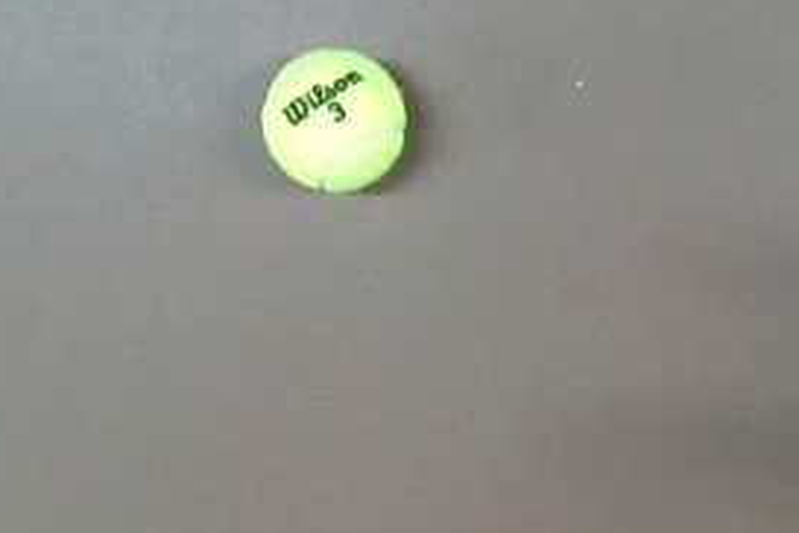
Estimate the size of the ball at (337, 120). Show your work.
Physical span ≈ 7.0 cm
Edges: (261, 120), (408, 120)
Span in pixels = 408 - 261 = 147 px
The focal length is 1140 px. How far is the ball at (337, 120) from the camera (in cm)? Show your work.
Distance from the camera = focal length · physical span / span in pixels = 1140 · 7.0 / 147 = 54.3 cm
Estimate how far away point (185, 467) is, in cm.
62.4
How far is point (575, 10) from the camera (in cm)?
57.2
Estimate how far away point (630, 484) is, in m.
0.616
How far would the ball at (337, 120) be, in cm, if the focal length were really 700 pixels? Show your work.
Distance from the camera = focal length · physical span / span in pixels = 700 · 7.0 / 147 = 33.3 cm
